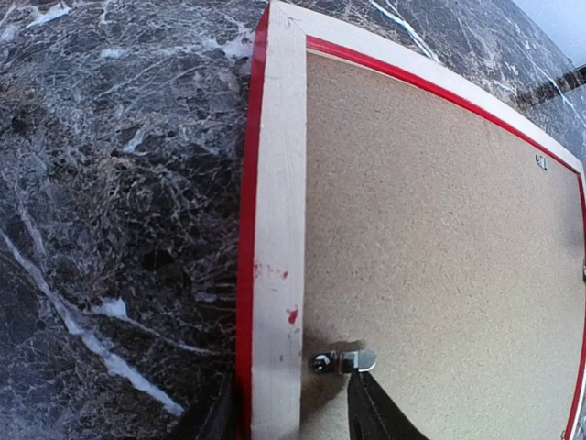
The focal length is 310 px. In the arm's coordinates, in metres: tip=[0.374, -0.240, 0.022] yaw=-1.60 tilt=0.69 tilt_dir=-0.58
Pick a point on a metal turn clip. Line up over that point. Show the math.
Metal turn clip: pixel (343, 360)
Spot straight below the gripper: (292, 387)
Error right in the image ~ 0.018 m
Error up in the image ~ 0.008 m
Image right, in the arm's axes = (cos(yaw), sin(yaw)) = (cos(-1.60), sin(-1.60)) = (-0.029, -1.000)
Image up, in the arm's axes = (-sin(yaw), cos(yaw)) = (1.000, -0.029)
Move = error right * image right + error up * image up = 0.018 * (-0.029, -1.000) + 0.008 * (1.000, -0.029) = (0.007, -0.018) m
New position = tip + move = (0.374, -0.240) + (0.007, -0.018) = (0.381, -0.258) m
Length of the move = sqrt(0.007**2 + (-0.018)**2) = 0.019 m
Lined up before the move (within 0.02 m)? 0.019 < 0.02, so yes
